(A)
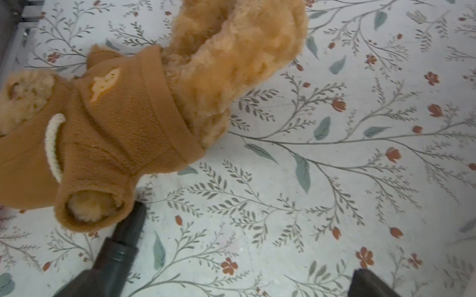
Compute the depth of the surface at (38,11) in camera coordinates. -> Estimated at 38.4 centimetres.
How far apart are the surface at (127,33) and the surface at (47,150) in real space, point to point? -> 20.8 centimetres
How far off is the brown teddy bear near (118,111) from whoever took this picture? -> Looks like 20.2 centimetres.
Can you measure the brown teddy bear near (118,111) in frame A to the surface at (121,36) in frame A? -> Looks like 19.1 centimetres.
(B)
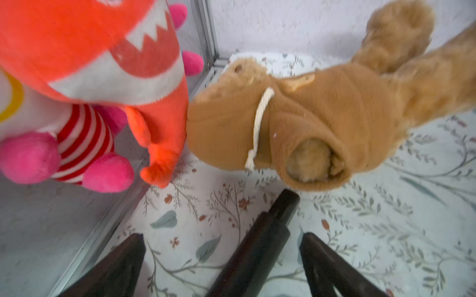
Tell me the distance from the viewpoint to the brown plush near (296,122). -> Its depth is about 10.6 centimetres.
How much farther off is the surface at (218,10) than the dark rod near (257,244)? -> 23.2 centimetres farther.
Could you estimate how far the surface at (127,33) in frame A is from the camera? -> I'd say 34.4 centimetres.
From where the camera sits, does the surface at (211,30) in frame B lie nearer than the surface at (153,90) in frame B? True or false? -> false
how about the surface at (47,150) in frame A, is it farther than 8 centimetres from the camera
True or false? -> true
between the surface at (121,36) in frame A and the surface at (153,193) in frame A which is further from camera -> I'd go with the surface at (121,36) in frame A.
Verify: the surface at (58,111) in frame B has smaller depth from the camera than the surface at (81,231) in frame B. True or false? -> true
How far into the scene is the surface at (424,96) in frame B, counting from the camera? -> Around 12.8 centimetres.
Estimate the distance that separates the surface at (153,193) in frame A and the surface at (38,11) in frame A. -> It's about 33.5 centimetres.
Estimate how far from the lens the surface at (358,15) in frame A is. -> It's roughly 32.7 centimetres from the lens.
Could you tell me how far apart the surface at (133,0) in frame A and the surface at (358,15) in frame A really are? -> I'd say 30.4 centimetres.
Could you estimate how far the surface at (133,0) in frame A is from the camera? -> 36.4 centimetres.
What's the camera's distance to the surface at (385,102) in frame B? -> Somewhere near 13.1 centimetres.
